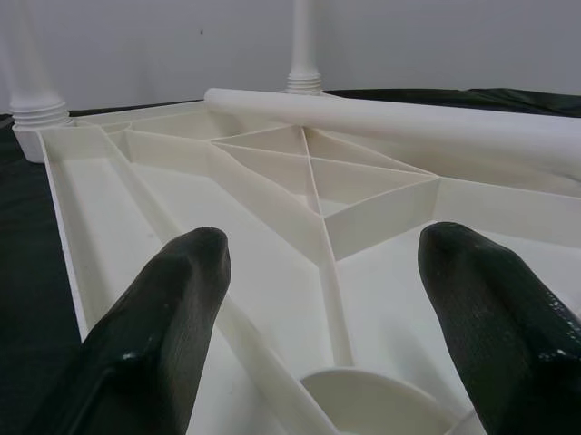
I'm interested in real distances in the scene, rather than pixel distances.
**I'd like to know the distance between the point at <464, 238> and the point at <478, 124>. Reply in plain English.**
The vector from the point at <464, 238> to the point at <478, 124> has a length of 19.8cm.

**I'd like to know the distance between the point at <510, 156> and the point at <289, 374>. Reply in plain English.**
The vector from the point at <510, 156> to the point at <289, 374> has a length of 20.7cm.

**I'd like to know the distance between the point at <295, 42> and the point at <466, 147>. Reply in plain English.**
The vector from the point at <295, 42> to the point at <466, 147> has a length of 40.8cm.

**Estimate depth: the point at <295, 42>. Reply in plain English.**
The range from the camera to the point at <295, 42> is 57.4cm.

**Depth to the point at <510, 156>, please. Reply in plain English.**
In this image, the depth of the point at <510, 156> is roughly 24.2cm.

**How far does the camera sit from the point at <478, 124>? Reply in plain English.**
The point at <478, 124> has a depth from the camera of 24.9cm.

